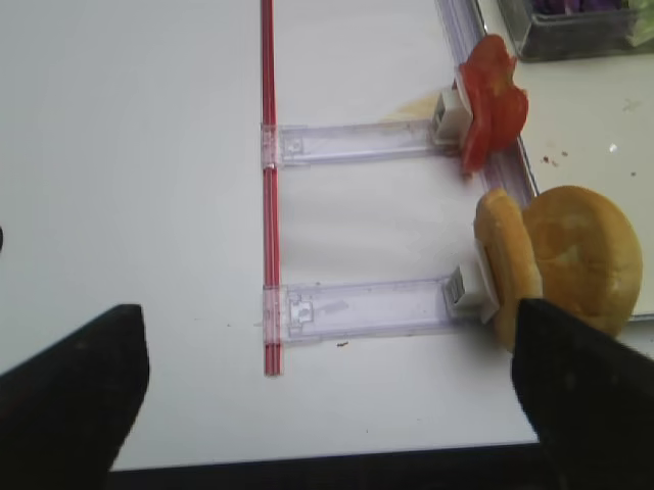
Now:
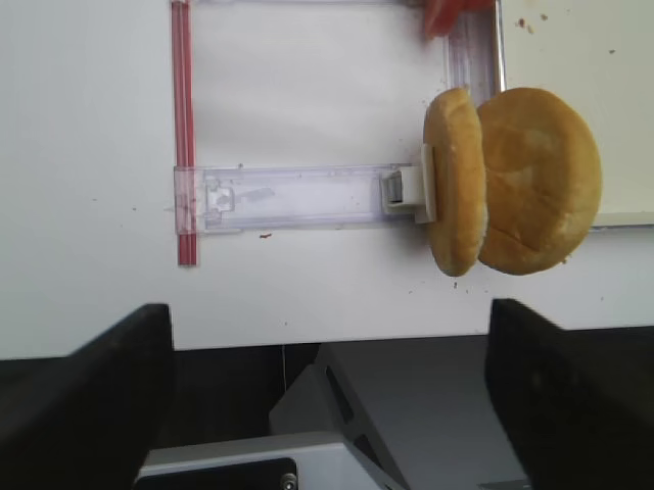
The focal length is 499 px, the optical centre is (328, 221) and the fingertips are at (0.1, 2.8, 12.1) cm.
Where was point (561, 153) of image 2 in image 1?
[596, 224]
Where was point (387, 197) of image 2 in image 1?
[451, 299]
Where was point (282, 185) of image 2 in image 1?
[355, 297]
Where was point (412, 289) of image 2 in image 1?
[490, 393]
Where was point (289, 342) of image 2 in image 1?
[372, 454]
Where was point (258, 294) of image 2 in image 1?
[338, 401]
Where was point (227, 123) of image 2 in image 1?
[307, 250]
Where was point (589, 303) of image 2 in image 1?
out of view
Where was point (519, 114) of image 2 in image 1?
[554, 207]
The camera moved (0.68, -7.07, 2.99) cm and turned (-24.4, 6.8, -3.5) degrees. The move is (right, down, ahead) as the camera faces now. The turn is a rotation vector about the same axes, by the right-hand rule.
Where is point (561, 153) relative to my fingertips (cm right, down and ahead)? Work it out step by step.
In image 1: (596, 224)
Lens distortion: small
Corrected for the turn = (596, 224) rotated by (24.4, -6.8, 3.5) degrees = (548, 21)
Parallax in y = 21 − 153 = -132 px
Pixels from centre = 21 − 221 = -200 px
Depth = (focal length × move down − pixels from centre × move ahead) ÷ parallax = (499 × (-7.07) − (-200) × 2.99) ÷ (-132) = (-3527.93 − (-598)) ÷ (-132) = -2929.93 ÷ (-132) = 22.2 cm
Right of the camera = (x − centre x) × depth ÷ focal length = (561 − 328) × 22.2 ÷ 499 = 10.4 cm
Down from the camera = (y − centre y) × depth ÷ focal length = (153 − 221) × 22.2 ÷ 499 = -3.0 cm
From the fingertips = (right, down, depth) − fingertips = (10.4, -3.0, 22.2) − (0.1, 2.8, 12.1) = (10.3, -5.8, 10.1) cm
Between the fingers? no
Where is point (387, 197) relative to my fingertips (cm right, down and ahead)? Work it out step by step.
In image 1: (451, 299)
Lens distortion: small
Corrected for the turn = (451, 299) rotated by (24.4, -6.8, 3.5) degrees = (393, 89)
Parallax in y = 89 − 197 = -108 px
Pixels from centre = 89 − 221 = -132 px
Depth = (focal length × move down − pixels from centre × move ahead) ÷ parallax = (499 × (-7.07) − (-132) × 2.99) ÷ (-108) = (-3527.93 − (-394.68)) ÷ (-108) = -3133.25 ÷ (-108) = 29.0 cm
Right of the camera = (x − centre x) × depth ÷ focal length = (387 − 328) × 29.0 ÷ 499 = 3.4 cm
Down from the camera = (y − centre y) × depth ÷ focal length = (197 − 221) × 29.0 ÷ 499 = -1.4 cm
From the fingertips = (right, down, depth) − fingertips = (3.4, -1.4, 29.0) − (0.1, 2.8, 12.1) = (3.3, -4.2, 16.9) cm
Between the fingers? no
